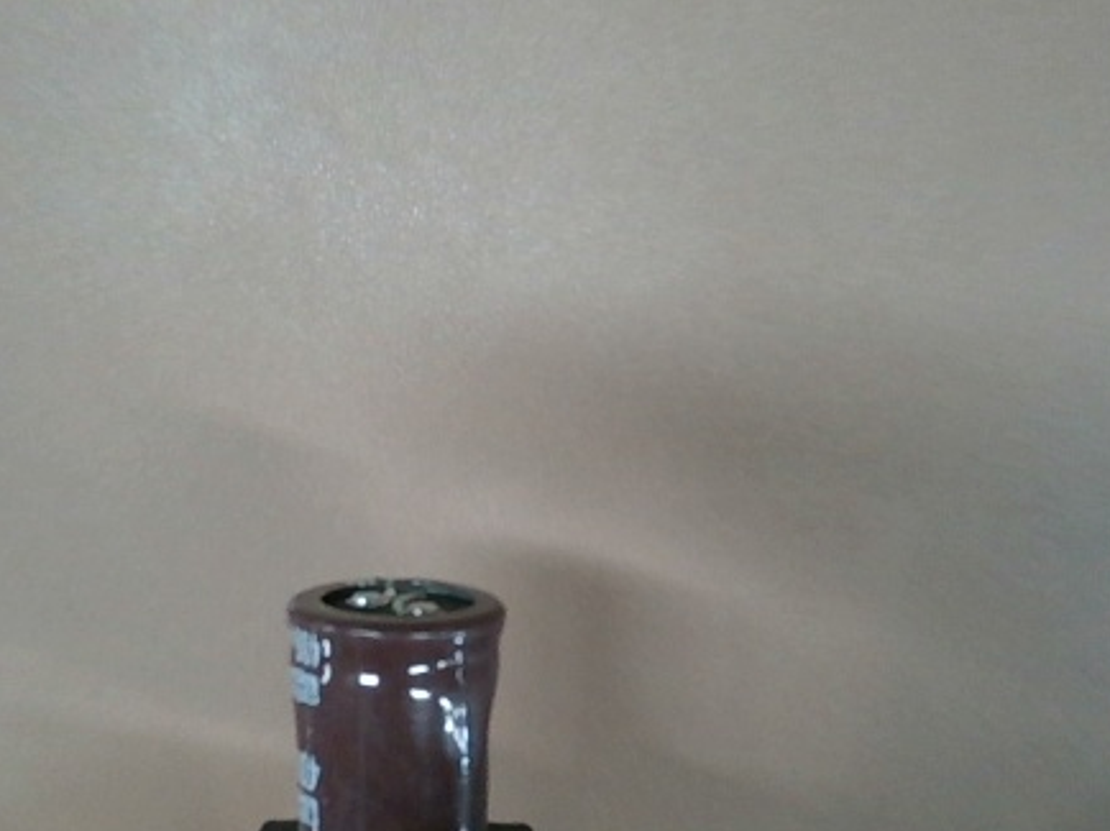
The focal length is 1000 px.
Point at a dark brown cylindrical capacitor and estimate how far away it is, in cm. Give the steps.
Position in the image: (392, 814)
Opposite edges: (297, 820), (487, 820)
Size in pixels = 487 - 297 = 190 px
True size ≈ 2.5 cm
Depth = focal length × true size / size in pixels = 1000 × 2.5 / 190 = 13.2 cm
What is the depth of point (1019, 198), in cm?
16.9
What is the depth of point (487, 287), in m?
0.190
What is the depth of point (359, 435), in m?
0.202
